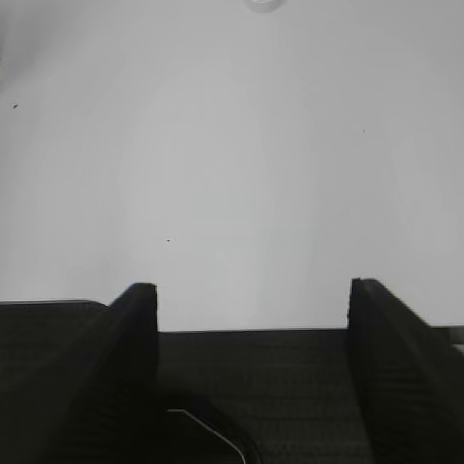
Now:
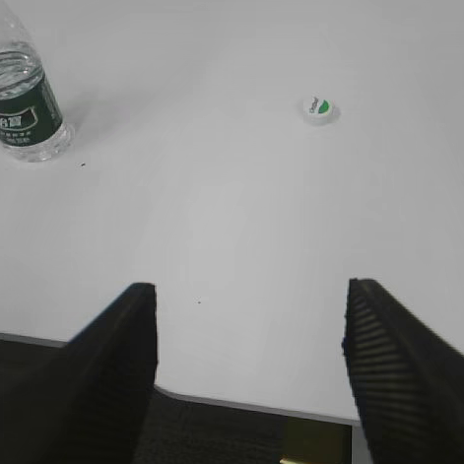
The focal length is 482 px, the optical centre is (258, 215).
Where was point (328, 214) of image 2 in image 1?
[287, 121]
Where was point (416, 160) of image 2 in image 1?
[377, 38]
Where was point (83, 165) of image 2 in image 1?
[15, 106]
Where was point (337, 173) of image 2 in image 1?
[292, 70]
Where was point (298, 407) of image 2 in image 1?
[277, 325]
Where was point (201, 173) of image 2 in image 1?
[144, 95]
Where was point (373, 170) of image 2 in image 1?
[331, 60]
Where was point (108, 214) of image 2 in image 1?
[55, 159]
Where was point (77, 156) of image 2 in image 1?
[6, 96]
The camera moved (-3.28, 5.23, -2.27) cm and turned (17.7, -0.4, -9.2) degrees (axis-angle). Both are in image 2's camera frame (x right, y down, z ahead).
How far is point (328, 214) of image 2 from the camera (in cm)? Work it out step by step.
In image 1: (287, 121)
Lens distortion: small
With the camera's turn undone = (287, 121) rotated by (-17.7, 0.4, 9.2) degrees = (293, 277)
Disparity in y = 277 - 214 = 63 px
Pixels from centre = 277 - 215 = 62 px
Depth = (focal length * move down - pixels from centre * move ahead) / disparity = (482 * 5.23 - 62 * (-2.27)) / 63 = (2520.86 - (-140.74)) / 63 = 2661.6 / 63 = 42.2 cm
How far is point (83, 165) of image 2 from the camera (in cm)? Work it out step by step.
In image 1: (15, 106)
Lens distortion: small
With the camera's turn undone = (15, 106) rotated by (-17.7, 0.4, 9.2) degrees = (35, 221)
Disparity in y = 221 - 165 = 56 px
Pixels from centre = 221 - 215 = 6 px
Depth = (focal length * move down - pixels from centre * move ahead) / disparity = (482 * 5.23 - 6 * (-2.27)) / 56 = (2520.86 - (-13.62)) / 56 = 2534.48 / 56 = 45.3 cm
